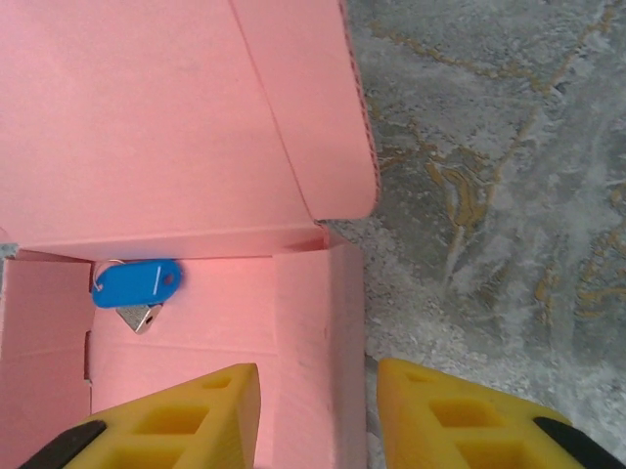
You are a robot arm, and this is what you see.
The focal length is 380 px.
- Where would you grab the small blue tag located at (x=144, y=282), its left or right side, to pull it out toward the nearest side edge of the image?
- left
- If the photo were rotated a quarter turn counterclockwise, would the paper box located at (x=190, y=131) end up nearer the top or bottom?
- bottom
- If the small blue tag located at (x=144, y=282) were shoved to the right across the picture, would it head toward the edge or the middle?
- the middle
- Would the NumPy slice img[:, img.shape[1] // 2:] include the part of the paper box located at (x=190, y=131)?
- no
